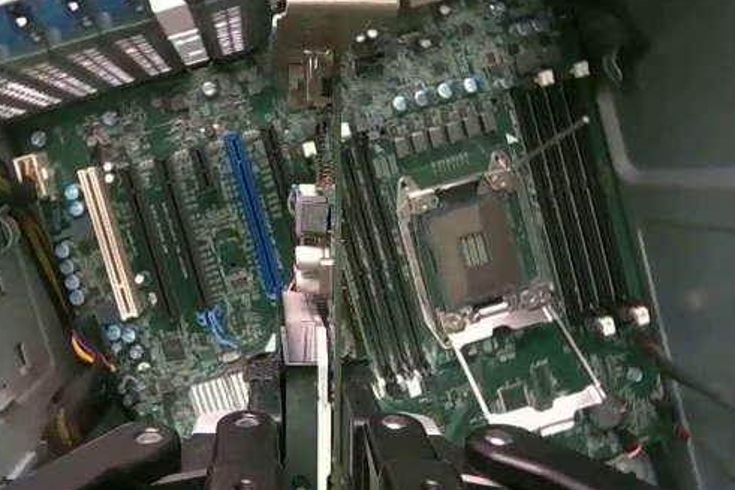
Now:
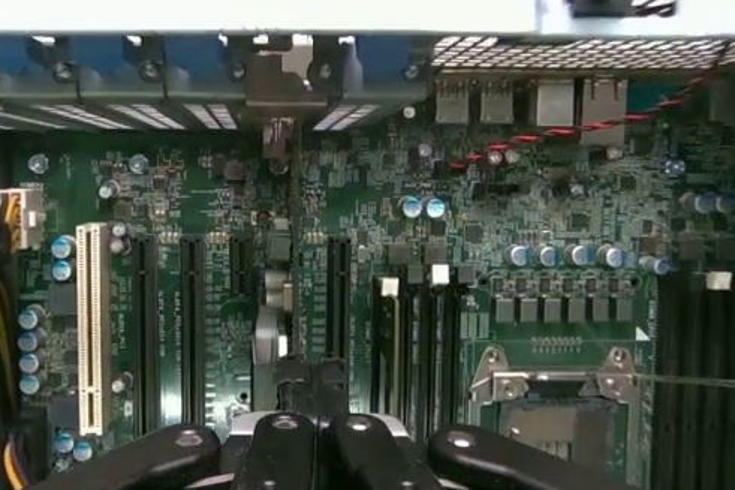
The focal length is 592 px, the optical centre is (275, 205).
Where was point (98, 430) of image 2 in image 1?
[135, 314]
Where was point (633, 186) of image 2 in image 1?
[472, 31]
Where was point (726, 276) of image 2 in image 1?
[548, 72]
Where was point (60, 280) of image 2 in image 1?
[77, 215]
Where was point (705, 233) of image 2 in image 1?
[536, 50]
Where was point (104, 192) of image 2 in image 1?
[90, 143]
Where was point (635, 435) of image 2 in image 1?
[528, 212]
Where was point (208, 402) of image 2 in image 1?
[210, 277]
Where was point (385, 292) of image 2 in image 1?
[307, 154]
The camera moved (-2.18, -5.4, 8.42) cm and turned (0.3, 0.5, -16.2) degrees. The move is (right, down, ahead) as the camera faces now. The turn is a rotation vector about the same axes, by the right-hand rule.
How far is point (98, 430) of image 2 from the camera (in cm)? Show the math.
Same point in image 1: (135, 314)
Lens distortion: small
With the camera's turn undone = (135, 314) rotated by (-0.3, -0.5, 16.2) degrees = (104, 273)
Shift in y = 273 - 430 = -157 px
Pixels from centre = 273 - 205 = 68 px
Depth = (focal length * move down - pixels from centre * move ahead) / shift = (592 * (-5.4) - 68 * 8.42) / (-157) = (-3196.8 - 572.56) / (-157) = -3769.36 / (-157) = 24.0 cm
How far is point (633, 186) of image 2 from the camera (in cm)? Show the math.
Same point in image 1: (472, 31)
Lens distortion: small
With the camera's turn undone = (472, 31) rotated by (-0.3, -0.5, 16.2) degrees = (506, 96)
Shift in x = 506 - 633 = -127 px
Pixels from centre = 506 - 275 = 231 px
Depth = (focal length * move right - pixels from centre * move ahead) / shift = (592 * (-2.18) - 231 * 8.42) / (-127) = (-1290.56 - 1945.02) / (-127) = -3235.58 / (-127) = 25.5 cm
